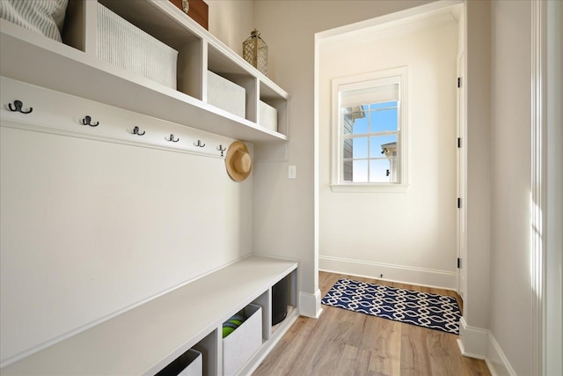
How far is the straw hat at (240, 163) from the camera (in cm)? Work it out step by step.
Edges: (238, 140), (238, 182)
Physical size ≈ 32.2 cm
Size in the image = 182 - 140 = 42 px
Focal length ≈ 250 px
Distance = focal length × physical size / size in the image = 250 × 32.2 / 42 = 191.7 cm
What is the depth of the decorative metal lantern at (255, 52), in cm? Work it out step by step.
Edges: (253, 29), (267, 75)
Physical size ≈ 35.7 cm
Size in the image = √((267 - 253)² + (75 - 29)²) = 48 px
Distance = focal length × physical size / size in the image = 250 × 35.7 / 48 = 185.9 cm
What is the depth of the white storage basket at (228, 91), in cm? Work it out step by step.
Edges: (208, 71), (245, 118)
Physical size ≈ 34.2 cm
Size in the image = √((245 - 208)² + (118 - 71)²) = 60 px
Distance = focal length × physical size / size in the image = 250 × 34.2 / 60 = 142.5 cm
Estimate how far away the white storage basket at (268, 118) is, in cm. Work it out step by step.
Edges: (260, 100), (277, 131)
Physical size ≈ 27.1 cm
Size in the image = √((277 - 260)² + (131 - 100)²) = 35 px
Distance = focal length × physical size / size in the image = 250 × 27.1 / 35 = 193.6 cm
